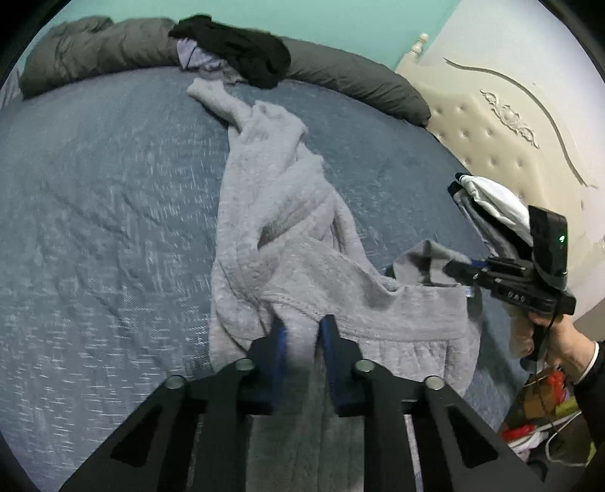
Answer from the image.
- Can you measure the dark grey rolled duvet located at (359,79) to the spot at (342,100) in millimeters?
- 199 millimeters
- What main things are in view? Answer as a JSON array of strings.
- ["light grey garment", "bed", "tufted cream headboard", "rolled grey duvet", "black cloth", "folded clothes", "black gripper jaws", "black hand-held device", "person's hand"]
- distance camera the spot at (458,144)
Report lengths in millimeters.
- 865 millimeters
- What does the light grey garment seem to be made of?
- Soft knit fabric
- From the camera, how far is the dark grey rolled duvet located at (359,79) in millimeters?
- 758 millimeters
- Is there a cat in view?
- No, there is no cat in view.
